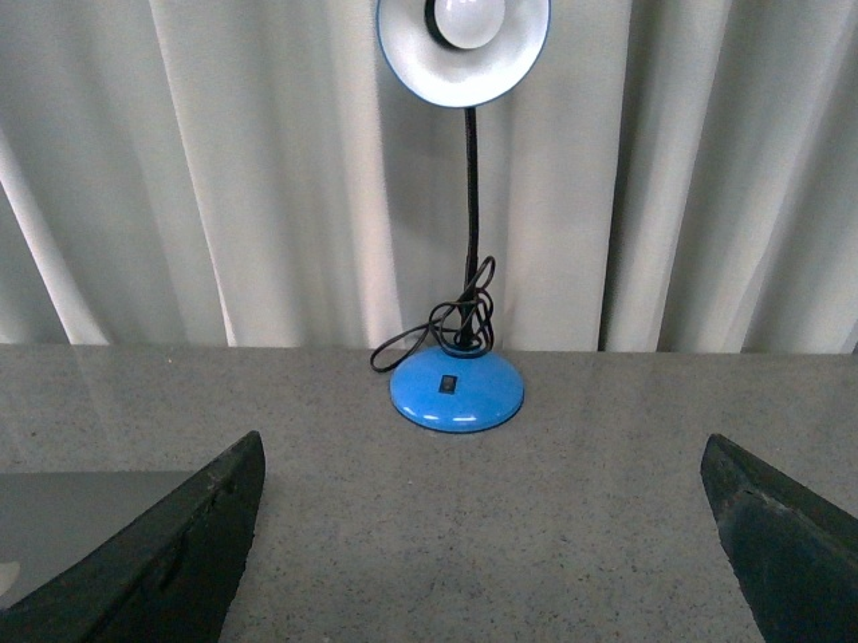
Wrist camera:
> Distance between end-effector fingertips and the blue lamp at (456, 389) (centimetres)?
42.4 centimetres
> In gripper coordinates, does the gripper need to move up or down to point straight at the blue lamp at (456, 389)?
down
